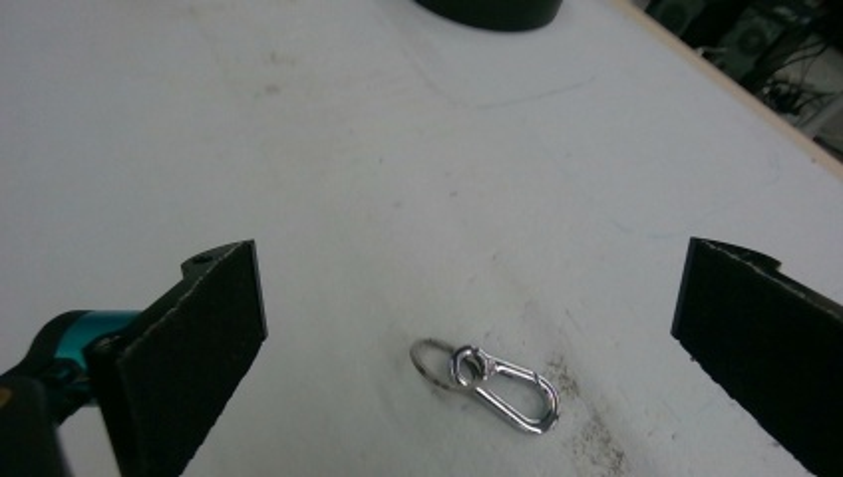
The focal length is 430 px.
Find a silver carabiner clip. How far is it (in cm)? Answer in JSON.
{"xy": [484, 364], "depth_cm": 17.8}
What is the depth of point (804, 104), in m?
1.63
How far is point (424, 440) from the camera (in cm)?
16.3
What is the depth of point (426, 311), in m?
0.19
